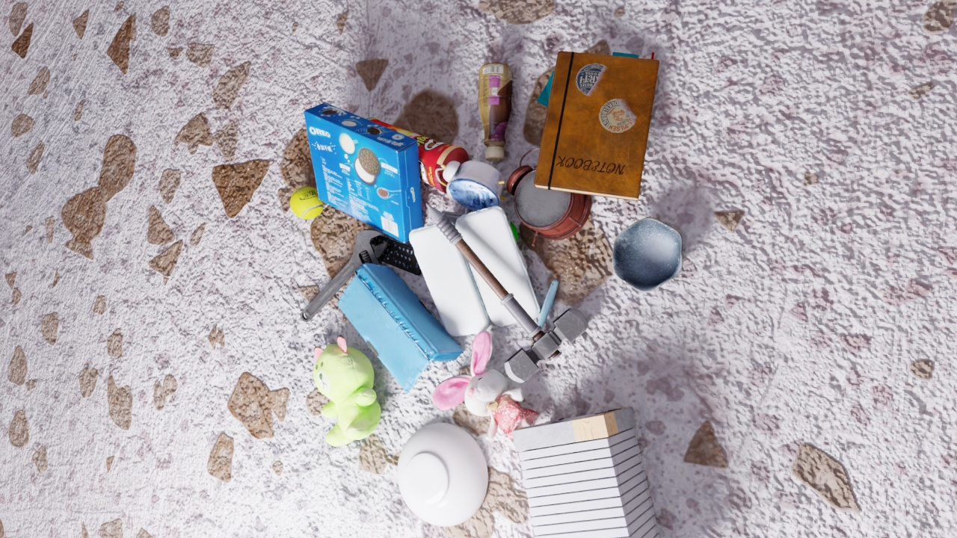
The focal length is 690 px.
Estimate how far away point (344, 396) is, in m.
1.221
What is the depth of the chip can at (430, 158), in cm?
126.0
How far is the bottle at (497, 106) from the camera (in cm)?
119.6
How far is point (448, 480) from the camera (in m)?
1.150
